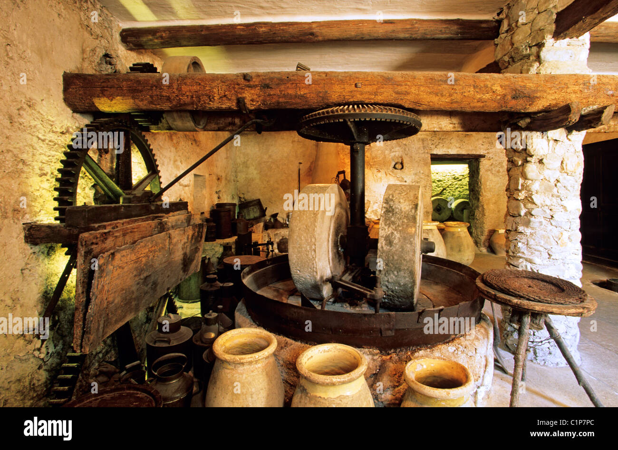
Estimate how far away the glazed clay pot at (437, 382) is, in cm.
151.7
